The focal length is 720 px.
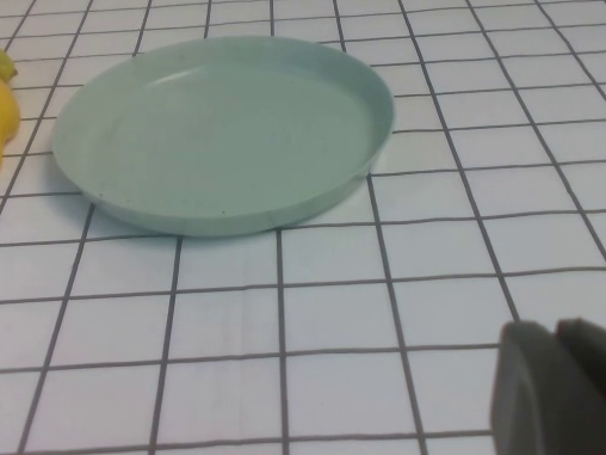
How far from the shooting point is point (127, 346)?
0.971 feet

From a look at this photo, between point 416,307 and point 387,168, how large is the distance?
10.4 centimetres

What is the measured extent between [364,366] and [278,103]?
205 mm

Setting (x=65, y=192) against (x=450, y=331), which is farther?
(x=65, y=192)

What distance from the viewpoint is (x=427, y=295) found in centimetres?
31.5

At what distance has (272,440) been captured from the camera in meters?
0.260

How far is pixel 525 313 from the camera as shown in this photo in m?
0.306

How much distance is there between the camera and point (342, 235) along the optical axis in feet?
1.137

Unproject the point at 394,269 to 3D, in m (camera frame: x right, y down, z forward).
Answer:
(0.041, 0.019, 0.329)

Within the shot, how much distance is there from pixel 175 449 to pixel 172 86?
10.41 inches

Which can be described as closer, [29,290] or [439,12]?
[29,290]

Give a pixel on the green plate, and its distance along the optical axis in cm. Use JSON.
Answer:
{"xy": [221, 131], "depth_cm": 41.7}

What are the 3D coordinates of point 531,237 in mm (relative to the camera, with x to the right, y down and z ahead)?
(107, 5, 344)

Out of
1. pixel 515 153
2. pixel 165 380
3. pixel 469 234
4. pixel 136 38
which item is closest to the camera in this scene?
pixel 165 380

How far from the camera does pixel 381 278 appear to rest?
12.76 inches

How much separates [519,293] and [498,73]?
0.199m

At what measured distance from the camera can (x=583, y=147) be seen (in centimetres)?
40.1

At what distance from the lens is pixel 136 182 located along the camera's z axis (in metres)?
0.382
